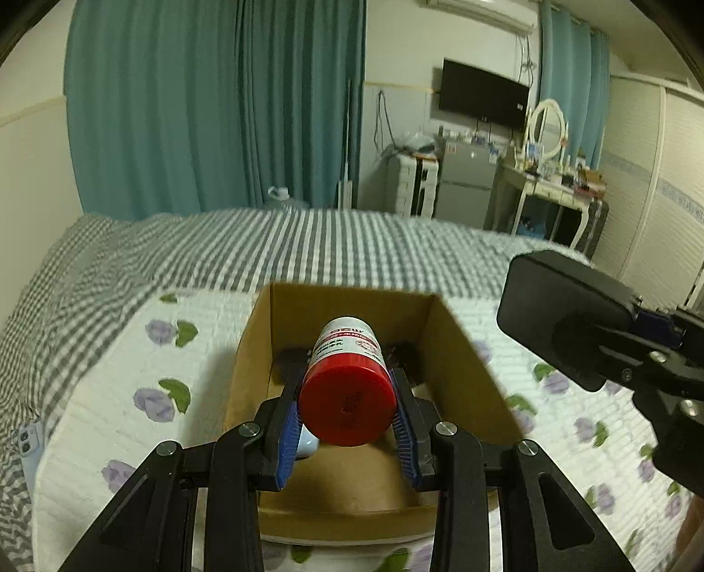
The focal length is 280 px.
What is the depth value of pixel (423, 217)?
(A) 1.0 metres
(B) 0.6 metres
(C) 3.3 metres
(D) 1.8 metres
D
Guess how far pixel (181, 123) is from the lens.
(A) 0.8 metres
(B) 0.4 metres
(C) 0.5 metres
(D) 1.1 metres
D
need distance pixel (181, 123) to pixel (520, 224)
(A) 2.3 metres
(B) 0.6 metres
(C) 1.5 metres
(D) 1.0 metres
A
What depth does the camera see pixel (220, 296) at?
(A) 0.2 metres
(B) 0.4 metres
B
